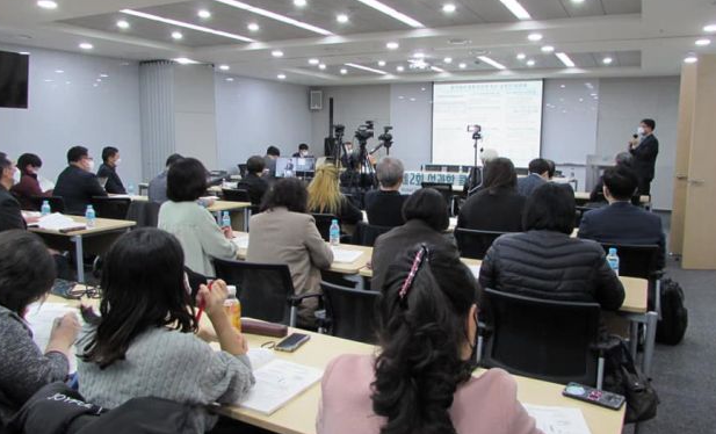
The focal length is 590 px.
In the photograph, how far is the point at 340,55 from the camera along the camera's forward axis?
29.9 ft

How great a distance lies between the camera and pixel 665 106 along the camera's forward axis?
1132 cm

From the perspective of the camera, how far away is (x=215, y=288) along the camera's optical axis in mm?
1752

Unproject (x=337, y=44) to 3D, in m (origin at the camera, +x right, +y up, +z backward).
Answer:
(-0.29, 2.40, -8.18)

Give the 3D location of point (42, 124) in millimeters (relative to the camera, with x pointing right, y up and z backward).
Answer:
(-4613, 1348, -8514)

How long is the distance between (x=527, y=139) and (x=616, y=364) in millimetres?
10390

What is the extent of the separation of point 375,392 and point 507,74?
11.3 metres

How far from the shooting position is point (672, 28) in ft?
22.0

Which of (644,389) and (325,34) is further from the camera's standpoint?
(325,34)

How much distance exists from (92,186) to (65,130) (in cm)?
323

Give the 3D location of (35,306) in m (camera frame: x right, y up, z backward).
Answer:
(-1.36, -0.38, -2.46)

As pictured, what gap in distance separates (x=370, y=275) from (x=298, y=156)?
8206 millimetres

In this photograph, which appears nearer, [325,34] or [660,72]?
[325,34]

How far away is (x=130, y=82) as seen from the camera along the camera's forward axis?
9868 millimetres

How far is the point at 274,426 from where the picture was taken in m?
1.59

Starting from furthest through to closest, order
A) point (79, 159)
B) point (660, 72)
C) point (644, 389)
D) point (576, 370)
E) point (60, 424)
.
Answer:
point (660, 72) > point (79, 159) > point (576, 370) > point (644, 389) > point (60, 424)

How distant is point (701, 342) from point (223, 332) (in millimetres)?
3869

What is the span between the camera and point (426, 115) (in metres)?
13.1

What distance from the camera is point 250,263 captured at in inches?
120

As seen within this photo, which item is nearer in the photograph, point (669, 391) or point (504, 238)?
point (504, 238)

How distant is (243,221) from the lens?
6.90 meters

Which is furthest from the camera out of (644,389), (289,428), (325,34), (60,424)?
(325,34)

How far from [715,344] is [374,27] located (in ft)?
16.9
